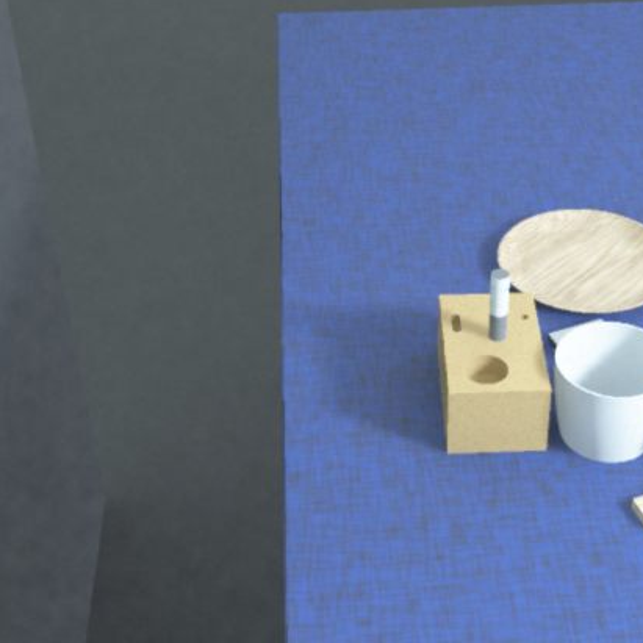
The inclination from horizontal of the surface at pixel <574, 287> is 0 deg.
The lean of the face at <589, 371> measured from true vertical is 8 deg.
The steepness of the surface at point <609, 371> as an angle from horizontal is 82 deg.
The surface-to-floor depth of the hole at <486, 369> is 1.9 cm.
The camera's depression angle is 38 deg.
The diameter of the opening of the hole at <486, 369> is 3.5 cm.
